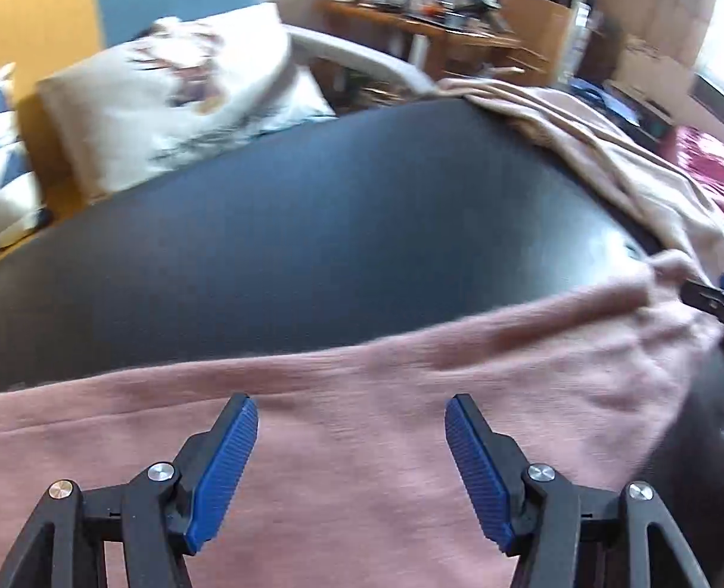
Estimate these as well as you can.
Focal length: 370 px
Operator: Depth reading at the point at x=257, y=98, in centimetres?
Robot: 59.5 cm.
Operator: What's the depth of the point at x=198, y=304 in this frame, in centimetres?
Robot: 19.7 cm.
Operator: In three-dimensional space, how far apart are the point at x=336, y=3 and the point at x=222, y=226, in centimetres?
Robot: 112.3 cm.
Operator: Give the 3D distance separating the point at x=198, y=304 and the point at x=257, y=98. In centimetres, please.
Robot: 55.6 cm.
